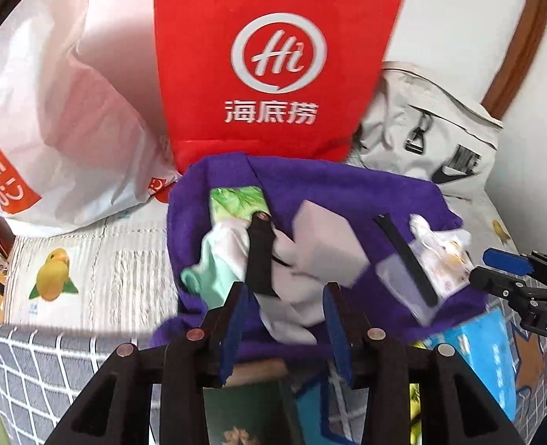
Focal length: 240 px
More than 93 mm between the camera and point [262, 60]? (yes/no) yes
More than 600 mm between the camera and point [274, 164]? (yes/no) no
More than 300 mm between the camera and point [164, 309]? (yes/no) no
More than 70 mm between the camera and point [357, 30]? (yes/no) yes
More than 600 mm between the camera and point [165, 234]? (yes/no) no
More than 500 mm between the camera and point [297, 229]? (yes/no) no
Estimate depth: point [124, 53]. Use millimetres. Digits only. 209
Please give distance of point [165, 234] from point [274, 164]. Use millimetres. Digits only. 145
